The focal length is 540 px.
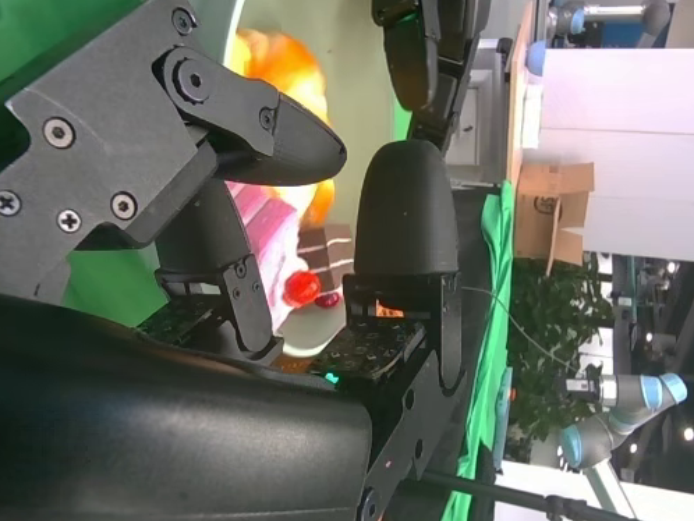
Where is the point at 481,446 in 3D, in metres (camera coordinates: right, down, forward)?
(0.306, 0.424, 1.200)

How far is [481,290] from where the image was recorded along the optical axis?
119.5cm

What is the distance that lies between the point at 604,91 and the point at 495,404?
160.8 cm

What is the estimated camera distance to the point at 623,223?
283.5 cm

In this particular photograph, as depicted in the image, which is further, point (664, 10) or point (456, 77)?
point (664, 10)

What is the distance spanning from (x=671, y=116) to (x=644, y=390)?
1.696 meters

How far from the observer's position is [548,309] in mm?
4955

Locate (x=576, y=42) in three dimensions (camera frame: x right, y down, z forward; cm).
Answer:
(123.2, -117.3, 287.3)

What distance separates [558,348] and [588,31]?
313.5 cm

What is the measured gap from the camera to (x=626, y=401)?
123.0 centimetres

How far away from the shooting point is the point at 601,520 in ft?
2.594

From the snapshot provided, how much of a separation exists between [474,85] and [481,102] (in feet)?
0.264

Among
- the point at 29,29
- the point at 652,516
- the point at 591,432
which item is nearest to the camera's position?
the point at 29,29

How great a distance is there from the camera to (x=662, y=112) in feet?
7.806

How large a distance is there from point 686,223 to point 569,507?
2.448 meters

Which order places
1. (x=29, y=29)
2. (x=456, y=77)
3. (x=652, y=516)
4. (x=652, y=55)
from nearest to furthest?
(x=29, y=29) < (x=456, y=77) < (x=652, y=516) < (x=652, y=55)

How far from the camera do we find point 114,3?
0.256m

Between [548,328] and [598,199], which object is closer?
[598,199]

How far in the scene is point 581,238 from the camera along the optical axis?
275.9cm

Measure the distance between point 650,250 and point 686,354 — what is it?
138.16 inches

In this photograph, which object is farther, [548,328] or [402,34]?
[548,328]

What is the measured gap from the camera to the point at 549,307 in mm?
4952

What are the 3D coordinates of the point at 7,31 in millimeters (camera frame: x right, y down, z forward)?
(-125, -85, 209)
